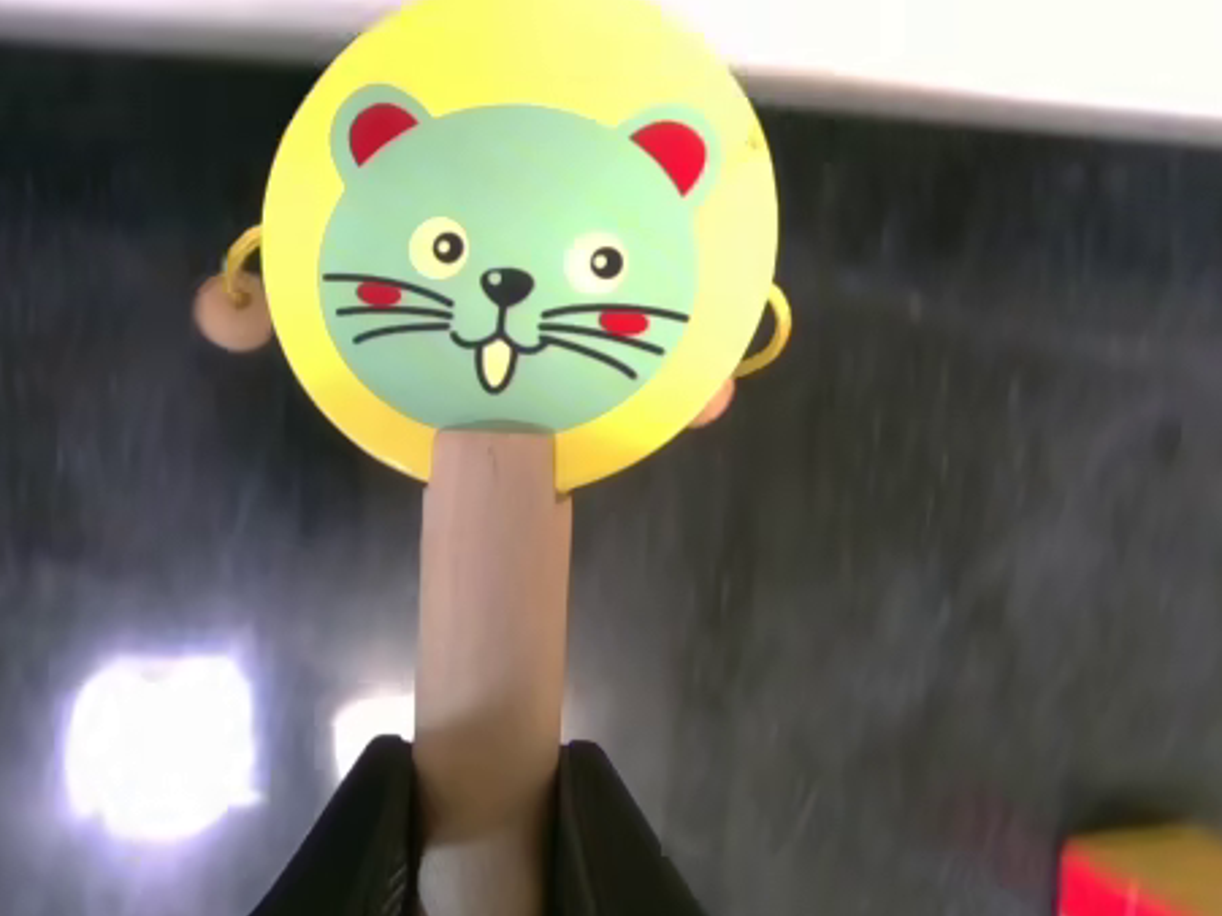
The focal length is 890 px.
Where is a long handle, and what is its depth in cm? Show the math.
Location: (497, 516)
Endpoints: (415, 696), (559, 701)
Apparent size = √((559 - 415)² + (701 - 696)²) = 144 px
True size ≈ 1.4 cm
Distance = focal length × true size / apparent size = 890 × 1.4 / 144 = 8.7 cm
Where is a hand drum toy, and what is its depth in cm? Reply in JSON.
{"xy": [516, 242], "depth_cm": 8.7}
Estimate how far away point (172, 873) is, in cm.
21.8
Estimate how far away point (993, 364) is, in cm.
25.5
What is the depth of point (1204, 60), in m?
0.258
